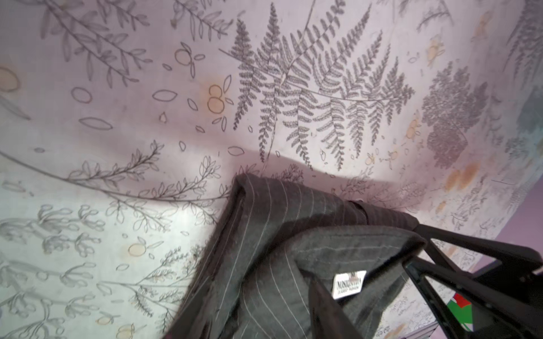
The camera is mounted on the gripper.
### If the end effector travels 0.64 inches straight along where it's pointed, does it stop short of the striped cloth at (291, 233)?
Yes

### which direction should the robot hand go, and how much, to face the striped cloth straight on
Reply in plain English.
Roughly 0.8 inches to the right and 0.1 inches up.

